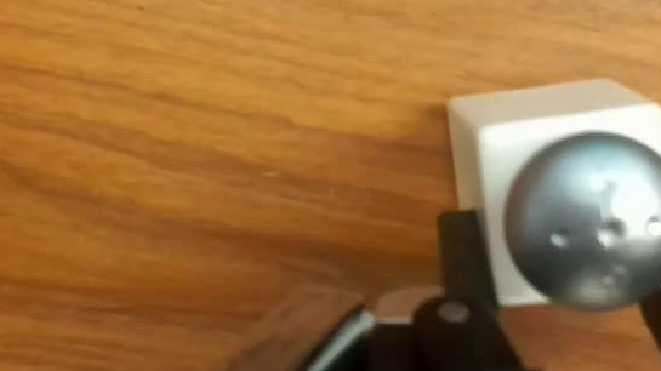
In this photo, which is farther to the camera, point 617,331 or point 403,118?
point 403,118

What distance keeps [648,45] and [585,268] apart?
0.091 m

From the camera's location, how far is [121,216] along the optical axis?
8.70 inches

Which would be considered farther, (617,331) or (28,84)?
(28,84)

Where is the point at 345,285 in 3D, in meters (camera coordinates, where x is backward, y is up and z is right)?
(-0.222, -0.025, 0.004)

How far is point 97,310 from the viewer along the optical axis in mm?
225

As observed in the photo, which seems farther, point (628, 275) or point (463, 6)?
point (463, 6)

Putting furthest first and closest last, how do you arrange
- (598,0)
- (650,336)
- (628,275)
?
(598,0) > (628,275) > (650,336)

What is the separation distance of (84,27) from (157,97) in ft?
0.075

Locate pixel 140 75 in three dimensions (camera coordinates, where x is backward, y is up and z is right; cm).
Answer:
(-21.5, 2.6, -4.4)

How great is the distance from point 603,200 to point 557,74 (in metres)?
0.074

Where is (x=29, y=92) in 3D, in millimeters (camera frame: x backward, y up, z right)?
(-216, 22, -70)

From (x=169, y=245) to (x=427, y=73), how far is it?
75 mm

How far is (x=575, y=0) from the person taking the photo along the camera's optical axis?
0.209 m

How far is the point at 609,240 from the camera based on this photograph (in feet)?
0.471

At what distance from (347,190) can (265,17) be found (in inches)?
1.80

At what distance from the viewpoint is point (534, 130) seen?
6.51 inches

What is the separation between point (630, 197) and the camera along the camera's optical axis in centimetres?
14.5

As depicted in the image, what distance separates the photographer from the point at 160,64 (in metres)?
0.214

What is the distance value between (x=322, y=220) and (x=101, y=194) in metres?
0.053

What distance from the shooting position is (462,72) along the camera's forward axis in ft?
0.697

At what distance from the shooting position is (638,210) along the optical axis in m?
0.144

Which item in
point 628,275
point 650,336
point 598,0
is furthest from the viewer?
point 598,0
